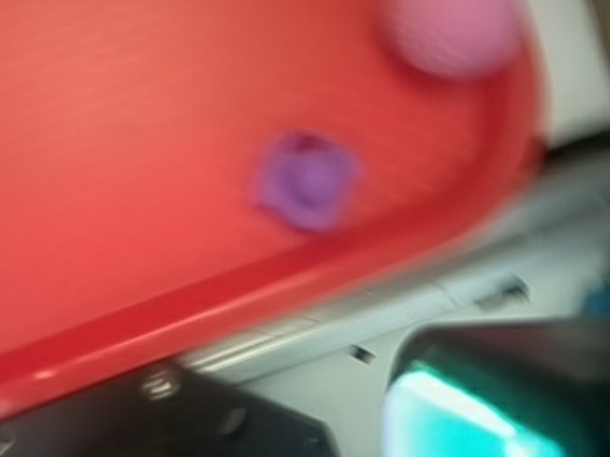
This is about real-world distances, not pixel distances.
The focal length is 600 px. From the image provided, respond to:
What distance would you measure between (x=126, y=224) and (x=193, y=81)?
0.058 meters

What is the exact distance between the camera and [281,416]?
20.9 centimetres

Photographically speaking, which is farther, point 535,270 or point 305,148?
point 535,270

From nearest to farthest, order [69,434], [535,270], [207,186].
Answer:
[69,434], [207,186], [535,270]

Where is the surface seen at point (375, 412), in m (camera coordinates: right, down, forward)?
(0.027, 0.071, 0.240)

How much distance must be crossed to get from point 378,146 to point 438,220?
3.5cm

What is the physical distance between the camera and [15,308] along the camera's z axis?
0.200 m

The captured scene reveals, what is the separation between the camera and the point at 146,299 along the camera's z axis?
0.212m

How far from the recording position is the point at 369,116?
0.767 feet

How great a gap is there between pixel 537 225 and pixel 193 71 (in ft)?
0.482

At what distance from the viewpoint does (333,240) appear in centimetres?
22.7

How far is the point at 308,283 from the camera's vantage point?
0.701ft

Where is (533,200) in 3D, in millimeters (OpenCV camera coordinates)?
(89, -11, 251)

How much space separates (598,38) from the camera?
10.14 inches

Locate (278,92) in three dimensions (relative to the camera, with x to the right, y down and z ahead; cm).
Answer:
(-0.9, -5.1, 22.4)

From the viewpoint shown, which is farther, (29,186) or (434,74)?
(434,74)

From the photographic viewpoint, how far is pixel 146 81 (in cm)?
21.0

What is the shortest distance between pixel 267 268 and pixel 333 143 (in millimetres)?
51

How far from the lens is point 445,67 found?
0.705ft

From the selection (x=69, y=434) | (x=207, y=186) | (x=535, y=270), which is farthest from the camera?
(x=535, y=270)

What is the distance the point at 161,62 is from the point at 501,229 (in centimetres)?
14.6

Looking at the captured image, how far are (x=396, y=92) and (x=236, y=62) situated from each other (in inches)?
2.47
